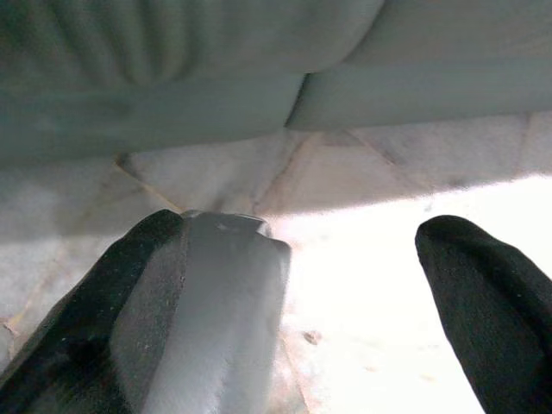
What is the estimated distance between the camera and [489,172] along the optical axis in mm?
597

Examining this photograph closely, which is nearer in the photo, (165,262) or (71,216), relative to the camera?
(165,262)

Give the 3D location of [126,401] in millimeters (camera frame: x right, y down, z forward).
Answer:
(-27, 36, 62)

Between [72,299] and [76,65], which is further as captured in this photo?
[76,65]

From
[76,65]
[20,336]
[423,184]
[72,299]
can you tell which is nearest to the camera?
[72,299]

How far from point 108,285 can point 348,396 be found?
49.4 centimetres

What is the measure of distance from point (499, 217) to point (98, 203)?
2.105 feet

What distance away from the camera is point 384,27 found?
0.211 metres

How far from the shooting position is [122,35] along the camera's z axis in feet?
0.603

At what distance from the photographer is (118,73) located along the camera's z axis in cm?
21.5

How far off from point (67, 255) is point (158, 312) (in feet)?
1.581

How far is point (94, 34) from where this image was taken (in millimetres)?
180

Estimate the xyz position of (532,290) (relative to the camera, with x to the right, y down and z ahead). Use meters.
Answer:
(0.048, 0.016, 0.063)

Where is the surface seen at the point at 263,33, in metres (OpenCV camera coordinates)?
(-0.006, -0.098, 0.196)

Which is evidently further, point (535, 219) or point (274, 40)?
point (535, 219)

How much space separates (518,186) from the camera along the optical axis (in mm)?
597

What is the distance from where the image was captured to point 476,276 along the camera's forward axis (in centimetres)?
7.2

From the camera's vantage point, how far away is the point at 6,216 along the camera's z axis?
48.1 centimetres

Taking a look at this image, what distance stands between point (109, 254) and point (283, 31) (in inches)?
6.78

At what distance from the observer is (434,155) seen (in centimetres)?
59.1

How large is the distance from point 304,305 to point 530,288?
449mm

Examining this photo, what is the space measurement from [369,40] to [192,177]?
35.7 centimetres

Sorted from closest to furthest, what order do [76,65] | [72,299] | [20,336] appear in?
[72,299], [76,65], [20,336]
